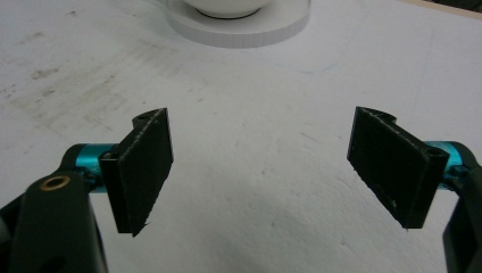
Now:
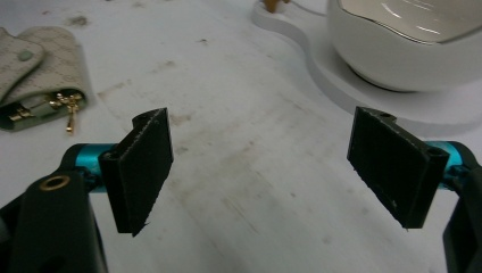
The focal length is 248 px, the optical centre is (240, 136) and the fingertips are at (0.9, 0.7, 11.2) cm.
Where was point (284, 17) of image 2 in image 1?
out of view
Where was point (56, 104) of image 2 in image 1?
out of view
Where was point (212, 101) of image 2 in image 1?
[78, 55]
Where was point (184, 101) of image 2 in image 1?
[52, 59]
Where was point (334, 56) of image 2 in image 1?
[184, 5]
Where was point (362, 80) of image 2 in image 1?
[205, 17]
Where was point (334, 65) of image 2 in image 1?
[185, 11]
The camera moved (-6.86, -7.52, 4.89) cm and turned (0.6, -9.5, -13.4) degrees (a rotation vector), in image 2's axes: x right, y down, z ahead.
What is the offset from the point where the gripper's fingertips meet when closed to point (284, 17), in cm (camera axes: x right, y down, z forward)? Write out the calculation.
Same point in image 1: out of view, so can't triangulate
Depth by eye ≈ 27.6 cm
Right of the camera = (x - centre x) · depth / focal length = (284 - 240) · 27.6 / 248 = 4.9 cm
Down from the camera = (y - centre y) · depth / focal length = (17 - 136) · 27.6 / 248 = -13.2 cm
Offset = (right, down, depth) - fingertips = (4.9, -13.2, 27.6) - (0.9, 0.7, 11.2) = (4.0, -13.9, 16.4) cm
Would closing now pinch that exact spot? no
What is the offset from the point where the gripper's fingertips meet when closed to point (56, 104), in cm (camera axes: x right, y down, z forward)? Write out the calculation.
Same point in image 1: out of view, so can't triangulate
Depth by eye ≈ 18.8 cm
Right of the camera ≈ -14.1 cm
Down from the camera ≈ -2.4 cm
Offset = (right, down, depth) - fingertips = (-14.1, -2.4, 18.8) - (0.9, 0.7, 11.2) = (-15.0, -3.1, 7.6) cm
Would closing now pinch that exact spot? no
